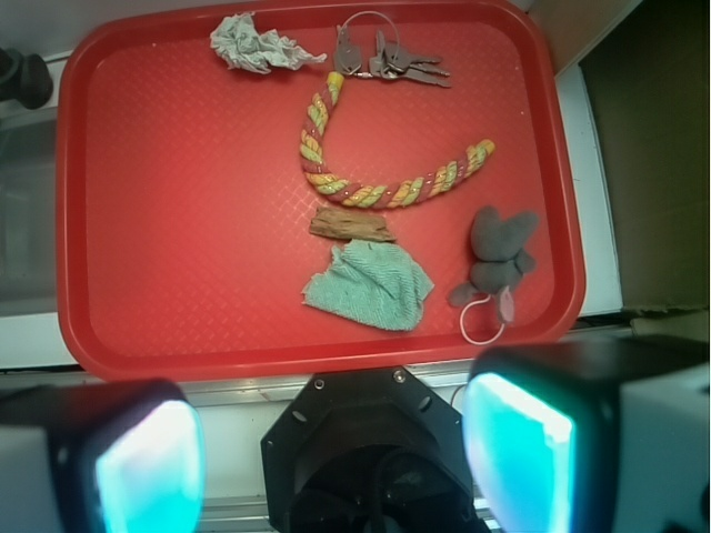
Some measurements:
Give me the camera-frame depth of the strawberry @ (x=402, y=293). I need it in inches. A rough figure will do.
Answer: Not in view
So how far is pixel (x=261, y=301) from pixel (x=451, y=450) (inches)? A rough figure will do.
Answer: 7in
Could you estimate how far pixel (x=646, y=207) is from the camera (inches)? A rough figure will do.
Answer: 11in
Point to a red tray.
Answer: (x=168, y=221)
